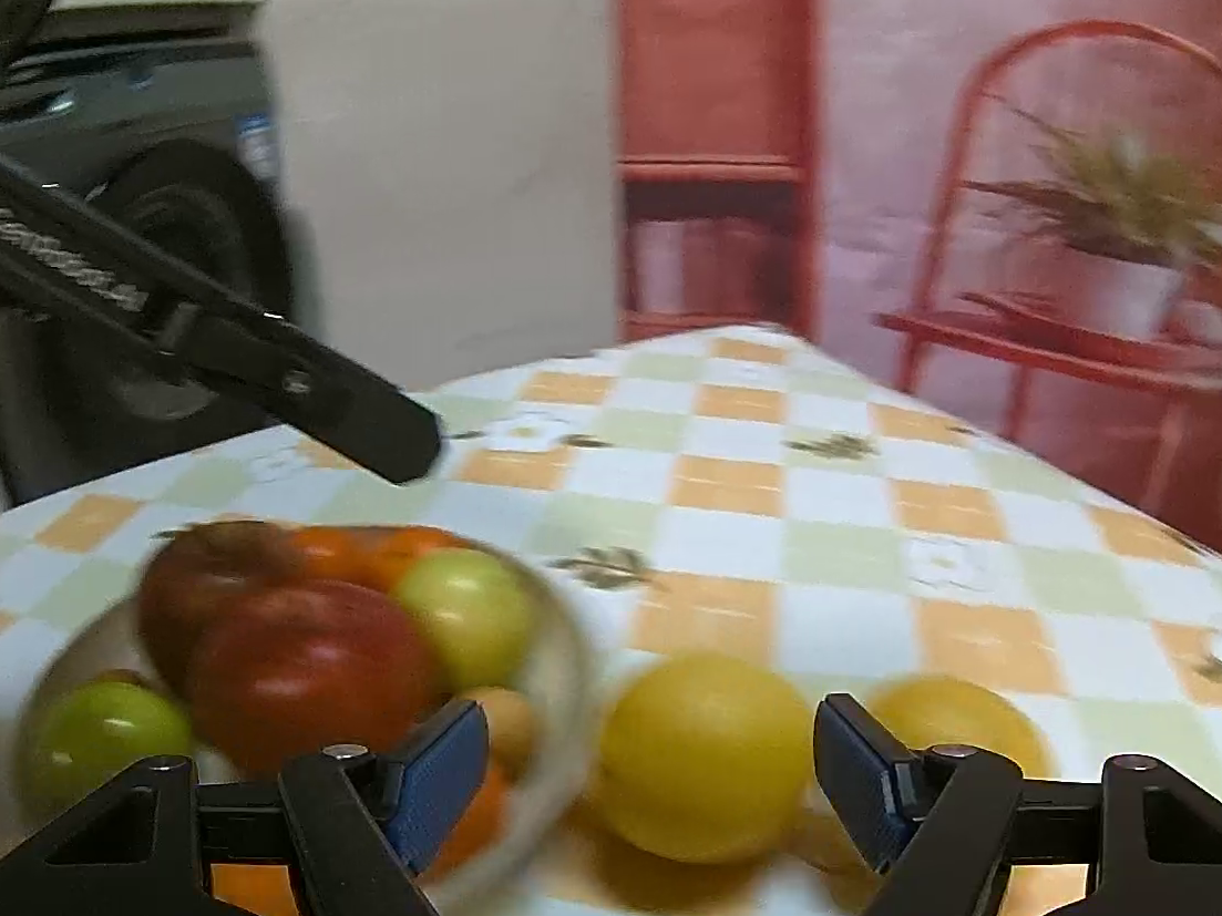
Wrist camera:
> Moving a pointer leftward across the image, is the red apple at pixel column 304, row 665 reached after the green fruit at pixel column 108, row 724?
no
> Suppose the lemon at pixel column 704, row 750 and the red apple switched positions. On which side of the lemon would the red apple then be, right or left?
right
> Which side of the green fruit at pixel column 108, row 724 would you tap to send it away from the middle of the picture, right or left?
right
